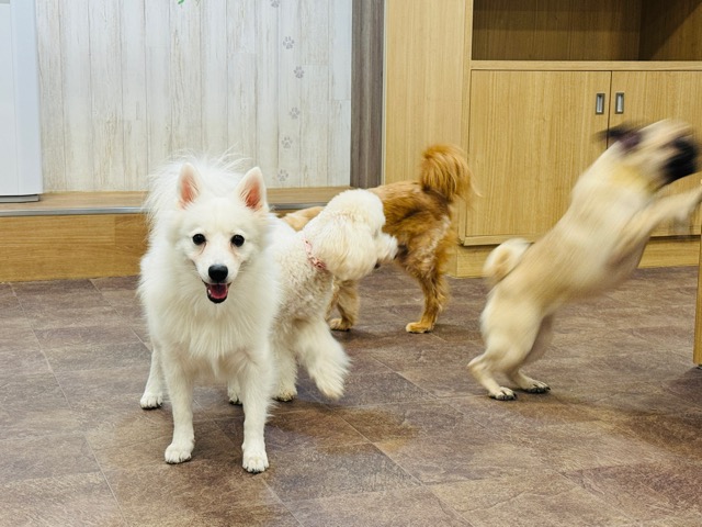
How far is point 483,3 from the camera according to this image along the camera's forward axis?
17.7 ft

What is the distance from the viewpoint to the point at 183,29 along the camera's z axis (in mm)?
5359

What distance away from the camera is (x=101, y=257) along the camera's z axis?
4.74 m

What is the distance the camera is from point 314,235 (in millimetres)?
2863

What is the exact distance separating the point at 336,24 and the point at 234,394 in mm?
3385

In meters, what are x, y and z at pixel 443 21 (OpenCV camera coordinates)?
(0.47, -1.23, 4.78)

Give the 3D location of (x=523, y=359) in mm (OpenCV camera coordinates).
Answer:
(517, 287, 2818)

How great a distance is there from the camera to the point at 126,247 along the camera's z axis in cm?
477

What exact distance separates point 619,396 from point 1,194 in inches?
128

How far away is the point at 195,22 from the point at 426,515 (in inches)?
156

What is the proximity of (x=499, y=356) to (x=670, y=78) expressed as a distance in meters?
2.81

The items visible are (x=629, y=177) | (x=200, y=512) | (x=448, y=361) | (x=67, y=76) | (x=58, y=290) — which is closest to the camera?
(x=200, y=512)

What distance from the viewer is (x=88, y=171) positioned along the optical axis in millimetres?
5352

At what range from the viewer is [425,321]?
3746 mm

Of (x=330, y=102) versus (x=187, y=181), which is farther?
(x=330, y=102)

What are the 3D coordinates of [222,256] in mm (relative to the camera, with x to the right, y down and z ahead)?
(-295, -16, 2156)

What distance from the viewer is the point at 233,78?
5512 millimetres

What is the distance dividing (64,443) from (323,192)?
10.6 ft

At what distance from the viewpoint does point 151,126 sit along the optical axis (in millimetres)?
5426

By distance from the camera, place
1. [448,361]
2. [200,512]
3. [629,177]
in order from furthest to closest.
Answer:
[448,361], [629,177], [200,512]

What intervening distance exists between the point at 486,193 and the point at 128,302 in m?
1.84

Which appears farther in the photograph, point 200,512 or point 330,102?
point 330,102

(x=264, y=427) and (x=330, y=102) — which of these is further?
(x=330, y=102)
